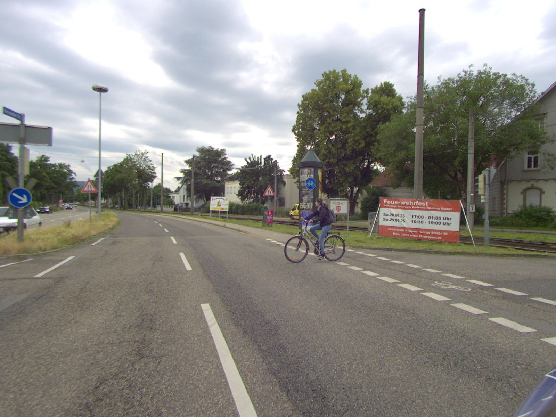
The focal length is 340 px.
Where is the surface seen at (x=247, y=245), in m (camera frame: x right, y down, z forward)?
(-1.18, 1.37, 13.47)

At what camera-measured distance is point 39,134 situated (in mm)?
11012

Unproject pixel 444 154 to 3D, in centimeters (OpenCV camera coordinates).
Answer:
(1634, -510, 3369)

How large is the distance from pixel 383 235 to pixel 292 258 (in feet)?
33.0

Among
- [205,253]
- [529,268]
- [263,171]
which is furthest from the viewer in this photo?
[263,171]

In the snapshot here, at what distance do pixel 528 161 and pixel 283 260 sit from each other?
123 ft

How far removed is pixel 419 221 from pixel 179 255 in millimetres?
10636

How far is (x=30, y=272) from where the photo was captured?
7.51 metres

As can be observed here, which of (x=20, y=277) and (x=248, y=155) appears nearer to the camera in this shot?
(x=20, y=277)

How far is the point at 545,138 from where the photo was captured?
29963 mm

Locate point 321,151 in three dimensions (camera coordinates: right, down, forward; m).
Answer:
(6.30, -7.81, 49.14)

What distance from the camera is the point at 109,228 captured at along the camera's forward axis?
21191 millimetres

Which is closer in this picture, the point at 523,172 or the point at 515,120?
the point at 515,120

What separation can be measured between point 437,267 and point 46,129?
12269mm

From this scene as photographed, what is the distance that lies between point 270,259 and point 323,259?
147cm

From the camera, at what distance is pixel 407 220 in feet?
51.5

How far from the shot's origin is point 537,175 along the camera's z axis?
35.0 meters

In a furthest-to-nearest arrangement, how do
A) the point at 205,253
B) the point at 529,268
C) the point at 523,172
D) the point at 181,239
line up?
the point at 523,172 → the point at 181,239 → the point at 205,253 → the point at 529,268

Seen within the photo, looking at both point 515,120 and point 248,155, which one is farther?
point 248,155

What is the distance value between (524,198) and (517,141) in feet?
30.2

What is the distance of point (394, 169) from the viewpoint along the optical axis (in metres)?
40.2

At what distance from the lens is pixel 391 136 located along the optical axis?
3720cm

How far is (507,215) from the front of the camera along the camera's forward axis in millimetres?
33646
